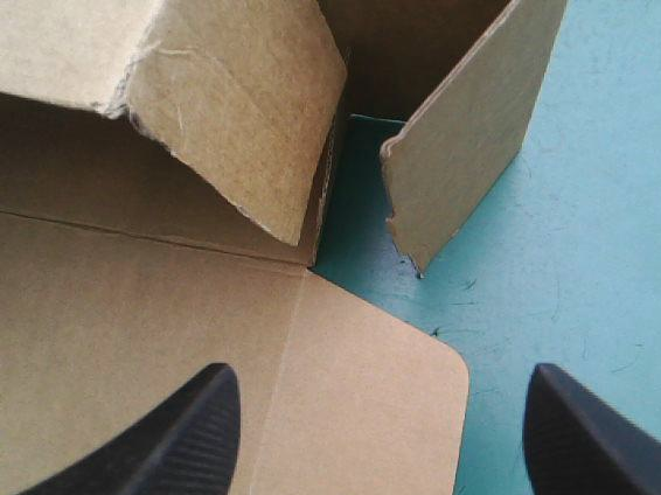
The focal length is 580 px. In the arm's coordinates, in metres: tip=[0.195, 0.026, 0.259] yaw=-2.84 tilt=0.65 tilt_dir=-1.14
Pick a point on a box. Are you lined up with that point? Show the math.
Box: at (161, 221)
Where the gripper would land if lowered straight down: (406, 413)
Error right in the picture ≈ -0.142 m
Error up in the picture ≈ 0.106 m
Picture right, in the arm's axes = (cos(yaw), sin(yaw)) = (cos(-2.84), sin(-2.84)) = (-0.955, -0.297)
Picture up, in the arm's axes = (-sin(yaw), cos(yaw)) = (0.297, -0.955)
Move = error right × picture right + error up × picture up = -0.142 × (-0.955, -0.297) + 0.106 × (0.297, -0.955) = (0.167, -0.059) m
New position = tip + move = (0.195, 0.026) + (0.167, -0.059) = (0.362, -0.033) m
Length of the move = √(0.167² + (-0.059)²) = 0.177 m
Lined up (within 0.02 m)? 0.177 ≥ 0.02, so no
